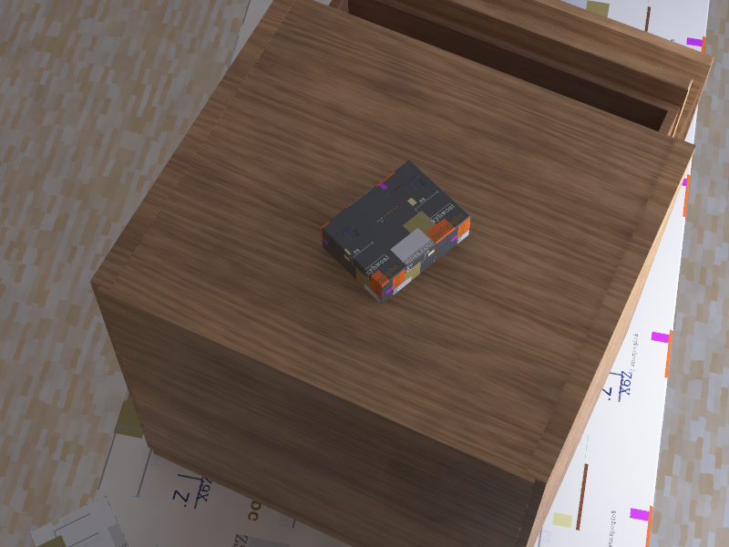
Which of the point at (347,208) or the point at (124,138) is the shorter distance from the camera? Answer in a sentence.
It looks like the point at (347,208) is nearer.
Let me know the depth of the point at (241,279). In m, please. Answer in a sentence.
The camera is 1.08 m from the point at (241,279).
If I'm looking through this camera, how far away is the box @ (395,231) in m? Tell me briefly.
Around 1.07 m.
Looking at this photo, what's the depth of the point at (209,453) in m? Tell me briefly.
Close to 1.29 m.
Depth to the point at (651,399), please. In m, please. Answer in a sentence.
It's 1.40 m away.
How far apart, point to point, are the box @ (395,231) and the point at (124,138) in m? Tell me briefly.
About 1.28 m, straight-line.
The point at (86,250) — depth in m? Tell me briefly.
Around 2.17 m.
From this vantage point, how far off is the point at (189,165) in m? Tell me briefly.
1.13 m or so.
